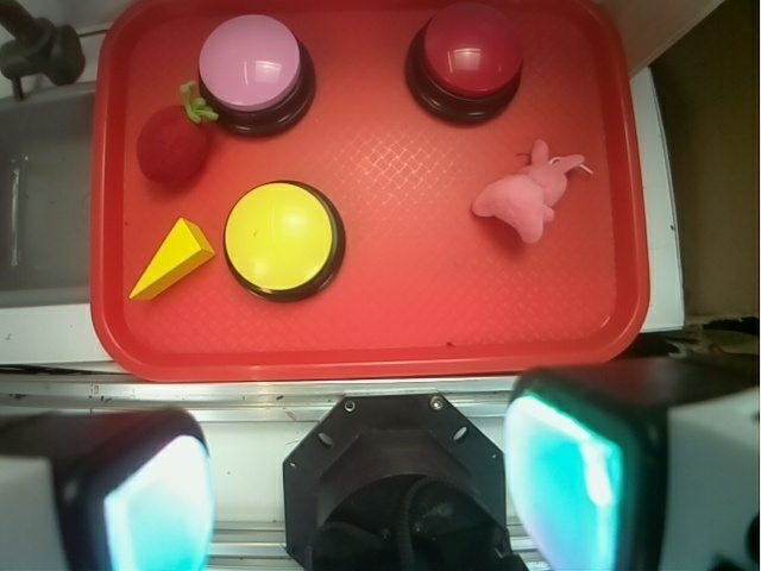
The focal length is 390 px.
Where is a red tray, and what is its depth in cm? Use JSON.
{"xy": [381, 345], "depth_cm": 28.9}
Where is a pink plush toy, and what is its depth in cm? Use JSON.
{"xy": [527, 195], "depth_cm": 25.6}
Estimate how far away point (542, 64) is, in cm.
29.9
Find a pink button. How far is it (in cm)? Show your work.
Position in the image: (250, 66)
Opposite edges: (199, 63), (301, 63)
Size in pixels = 301 - 199 = 102 px
True size ~ 7.2 cm
Distance from the camera = focal length * true size / size in pixels = 390 * 7.2 / 102 = 27.5 cm
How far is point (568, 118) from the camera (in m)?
0.298
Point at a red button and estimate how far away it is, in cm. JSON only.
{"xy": [467, 54], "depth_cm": 26.4}
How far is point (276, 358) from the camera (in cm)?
28.1
